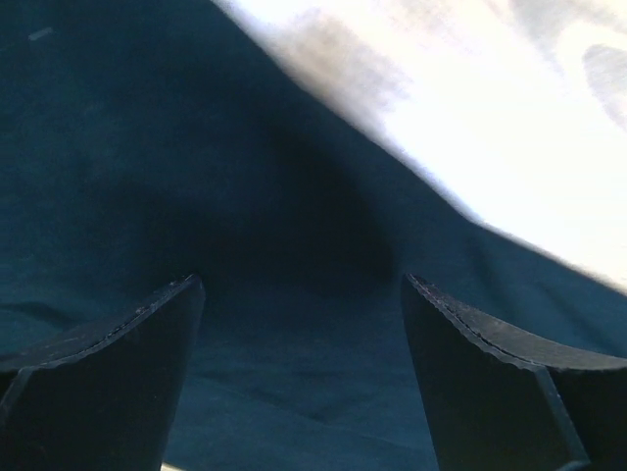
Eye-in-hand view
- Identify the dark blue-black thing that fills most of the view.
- It is a piece of dark fabric, possibly a garment.
- Note to self: check how much farther the dark cloth at (147, 147) is from the camera than the point at (140, 321).
- 1.2 inches
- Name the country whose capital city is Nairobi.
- Nairobi is the capital of Kenya.
- In this picture, how far from the camera is the point at (408, 123)?
- 5.4 inches
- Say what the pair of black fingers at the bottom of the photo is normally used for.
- They are gripper fingers, used for grasping and picking up objects.
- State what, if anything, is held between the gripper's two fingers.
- The gripper isn't holding anything; its fingers are apart over dark fabric.
